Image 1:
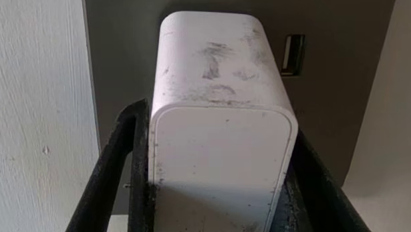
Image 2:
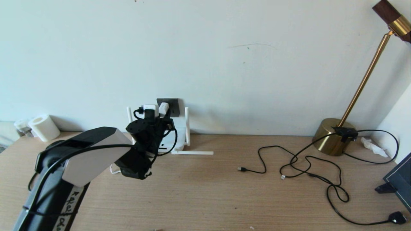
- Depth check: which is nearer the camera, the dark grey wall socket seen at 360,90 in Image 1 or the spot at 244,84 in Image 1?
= spot at 244,84 in Image 1
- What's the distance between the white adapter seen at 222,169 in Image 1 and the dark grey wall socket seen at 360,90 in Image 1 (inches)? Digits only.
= 3
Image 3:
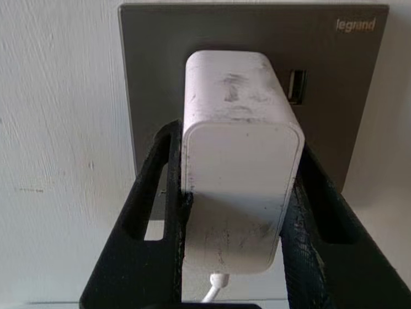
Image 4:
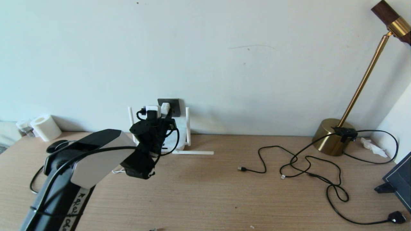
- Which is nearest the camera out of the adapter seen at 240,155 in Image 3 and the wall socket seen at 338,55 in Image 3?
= adapter
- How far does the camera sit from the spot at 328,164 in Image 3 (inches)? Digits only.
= 6
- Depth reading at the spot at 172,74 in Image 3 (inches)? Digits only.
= 5
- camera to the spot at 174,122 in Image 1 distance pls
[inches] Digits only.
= 4
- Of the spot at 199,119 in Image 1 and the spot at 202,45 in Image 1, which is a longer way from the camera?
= spot at 202,45 in Image 1
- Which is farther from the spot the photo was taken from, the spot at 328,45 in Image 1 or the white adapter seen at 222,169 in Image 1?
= spot at 328,45 in Image 1
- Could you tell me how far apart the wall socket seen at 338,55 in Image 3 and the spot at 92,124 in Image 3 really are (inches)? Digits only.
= 4
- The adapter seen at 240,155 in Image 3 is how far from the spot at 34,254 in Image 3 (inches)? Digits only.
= 6
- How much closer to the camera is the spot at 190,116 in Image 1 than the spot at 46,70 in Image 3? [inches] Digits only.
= 2
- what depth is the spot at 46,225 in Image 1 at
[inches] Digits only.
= 7
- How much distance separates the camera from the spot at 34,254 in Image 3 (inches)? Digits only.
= 7
